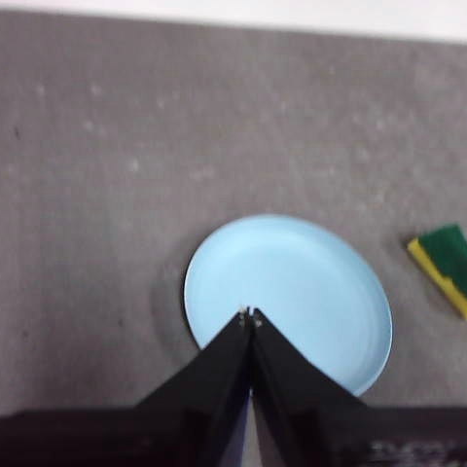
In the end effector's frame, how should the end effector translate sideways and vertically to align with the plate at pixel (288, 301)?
Right by 0.038 m, down by 0.143 m.
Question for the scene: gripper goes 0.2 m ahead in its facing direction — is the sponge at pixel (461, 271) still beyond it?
Yes.
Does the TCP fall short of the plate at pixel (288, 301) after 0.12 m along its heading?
Yes.
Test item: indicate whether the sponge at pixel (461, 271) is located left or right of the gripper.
Right.
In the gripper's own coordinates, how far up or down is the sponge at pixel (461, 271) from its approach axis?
Down by 0.134 m.
